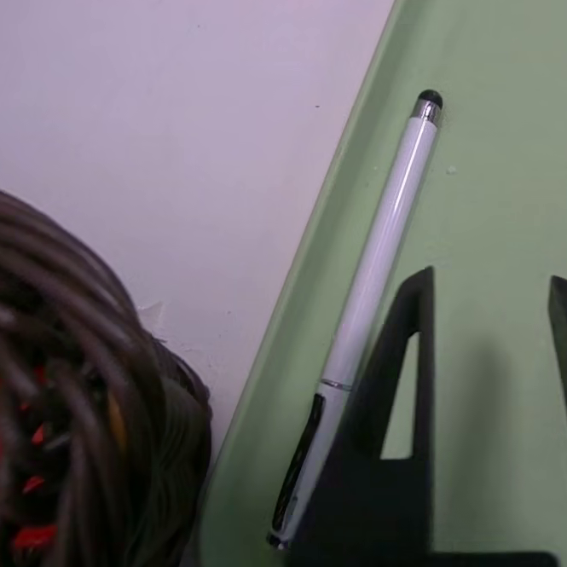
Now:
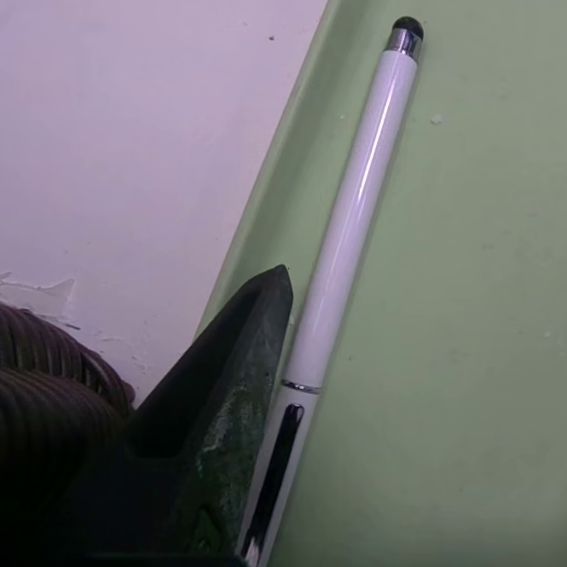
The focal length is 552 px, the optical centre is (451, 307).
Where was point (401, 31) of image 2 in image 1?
[424, 101]
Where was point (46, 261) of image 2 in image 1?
[141, 288]
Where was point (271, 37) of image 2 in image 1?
[319, 106]
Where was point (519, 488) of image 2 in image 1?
[520, 469]
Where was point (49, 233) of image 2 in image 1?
[143, 265]
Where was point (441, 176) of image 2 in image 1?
[455, 215]
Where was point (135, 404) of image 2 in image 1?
[210, 401]
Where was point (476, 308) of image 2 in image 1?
[484, 322]
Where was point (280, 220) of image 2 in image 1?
[327, 253]
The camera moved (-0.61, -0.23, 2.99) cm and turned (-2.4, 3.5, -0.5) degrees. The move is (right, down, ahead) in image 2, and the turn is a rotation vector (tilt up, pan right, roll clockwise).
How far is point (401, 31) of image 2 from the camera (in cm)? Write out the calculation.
In image 1: (424, 101)
Lens distortion: small
Corrected for the turn = (424, 101) rotated by (2.4, -3.5, 0.5) degrees = (391, 73)
Parallax in y = 73 − 31 = 42 px
Pixels from centre = 73 − 307 = -234 px
Depth = (focal length × move down − pixels from centre × move ahead) ÷ parallax = (552 × (-0.23) − (-234) × 2.99) ÷ 42 = (-126.96 − (-699.66)) ÷ 42 = 572.7 ÷ 42 = 13.6 cm
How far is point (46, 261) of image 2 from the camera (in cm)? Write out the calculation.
In image 1: (141, 288)
Lens distortion: too large to triangulate
Depth by eye ≈ 14.5 cm
